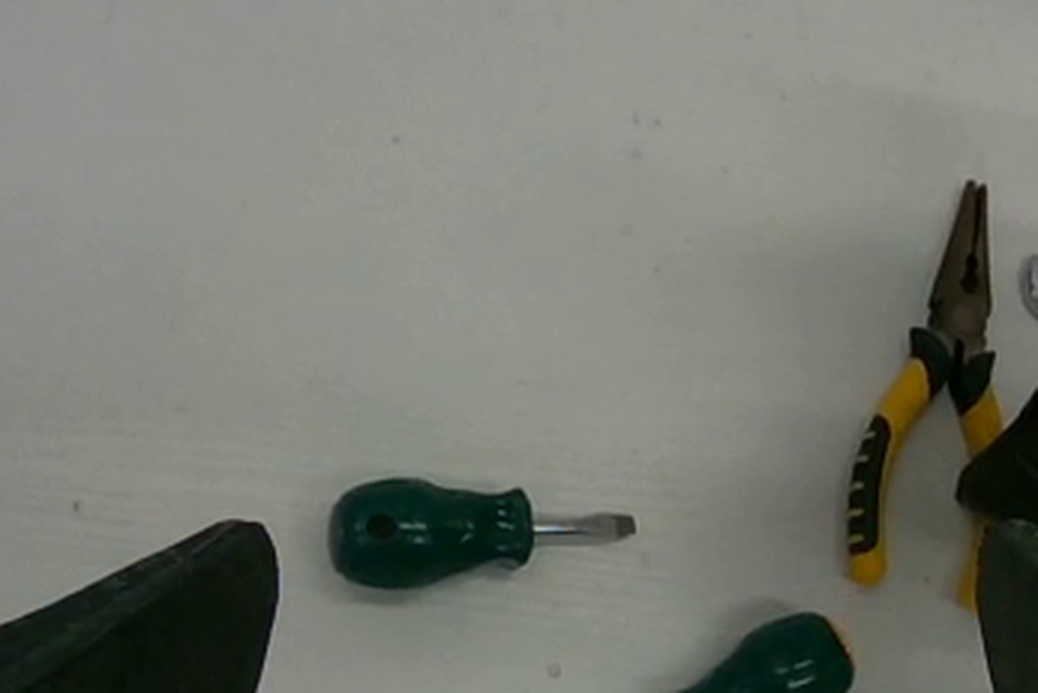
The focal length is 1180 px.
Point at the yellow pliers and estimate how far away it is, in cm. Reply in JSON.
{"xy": [949, 355], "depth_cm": 42.6}
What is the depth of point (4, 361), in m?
0.352
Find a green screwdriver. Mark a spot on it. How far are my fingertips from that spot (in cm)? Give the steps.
Where the fingertips would meet: at (621, 547), depth ≈ 14.9 cm
Green screwdriver: at (403, 535), depth ≈ 33.9 cm
Forward = object depth - fingertip depth = 33.9 - 14.9 = 19.0 cm
Right of the fingertips ≈ -7.1 cm
Down from the fingertips ≈ 1.8 cm
Total distance = √(forward² + right² + down²) = √(19.0² + (-7.1)² + 1.8²) = 20.4 cm
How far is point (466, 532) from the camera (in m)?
0.347
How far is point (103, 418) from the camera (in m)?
0.355
